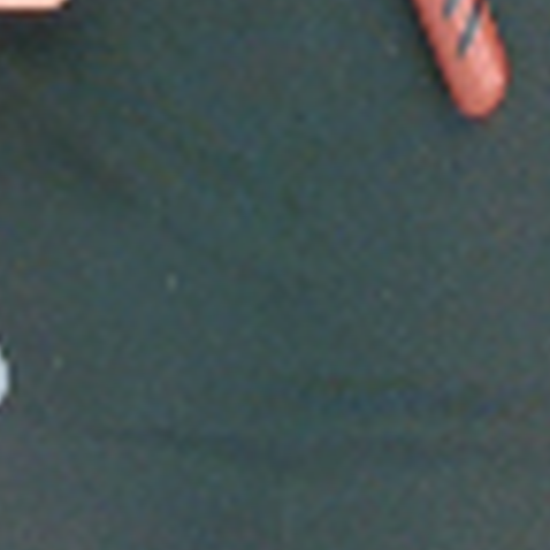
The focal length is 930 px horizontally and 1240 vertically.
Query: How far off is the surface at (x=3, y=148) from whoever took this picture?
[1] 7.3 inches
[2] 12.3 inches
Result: 2
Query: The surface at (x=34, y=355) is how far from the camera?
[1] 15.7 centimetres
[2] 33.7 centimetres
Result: 2
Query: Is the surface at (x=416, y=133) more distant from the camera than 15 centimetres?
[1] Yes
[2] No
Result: 1
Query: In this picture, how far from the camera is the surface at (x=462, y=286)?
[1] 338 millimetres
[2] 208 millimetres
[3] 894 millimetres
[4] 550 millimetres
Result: 1
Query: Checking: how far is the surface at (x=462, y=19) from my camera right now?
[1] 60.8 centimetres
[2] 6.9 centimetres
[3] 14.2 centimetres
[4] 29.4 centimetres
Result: 4
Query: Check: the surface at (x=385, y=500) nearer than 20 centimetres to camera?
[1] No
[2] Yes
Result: 1
